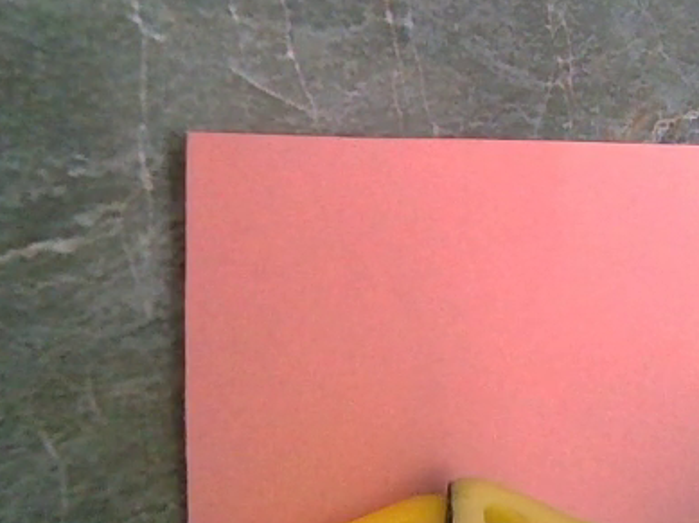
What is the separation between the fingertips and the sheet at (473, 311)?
~3 cm.

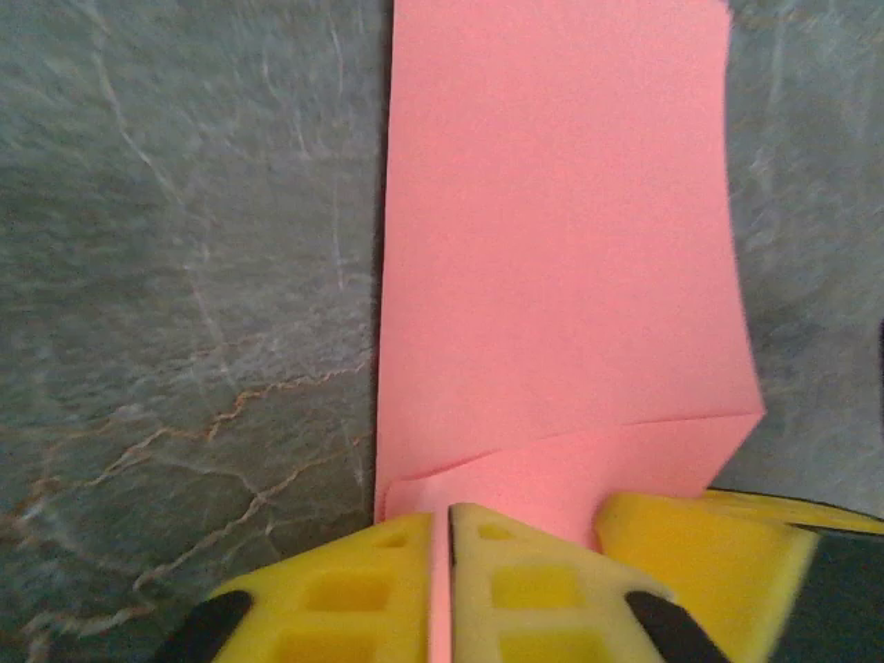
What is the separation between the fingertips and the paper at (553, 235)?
~6 cm.

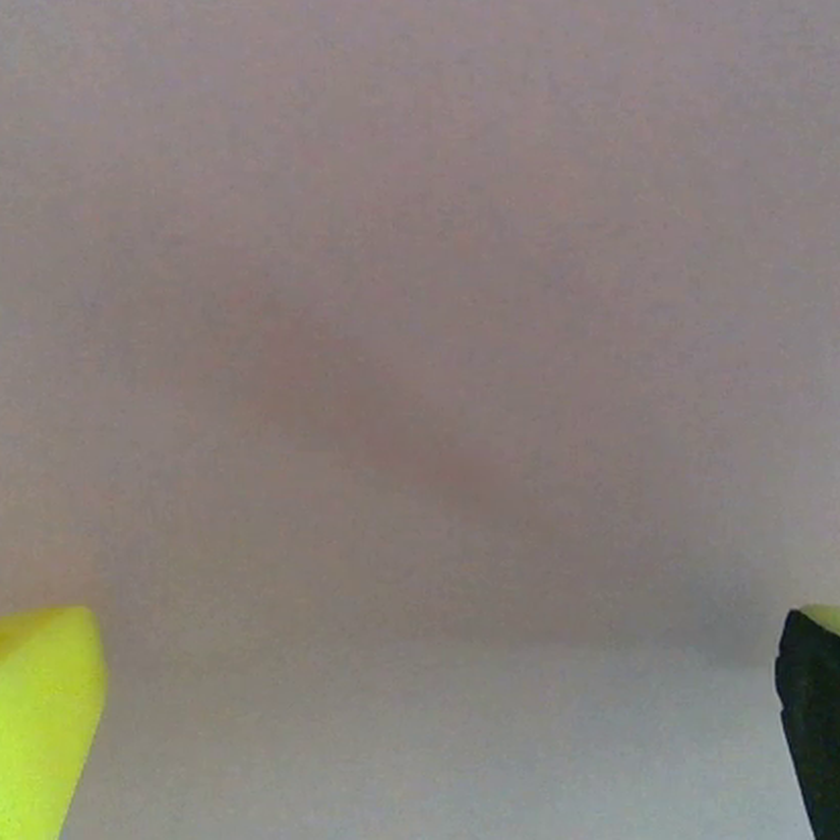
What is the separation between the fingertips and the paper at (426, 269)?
~4 cm.

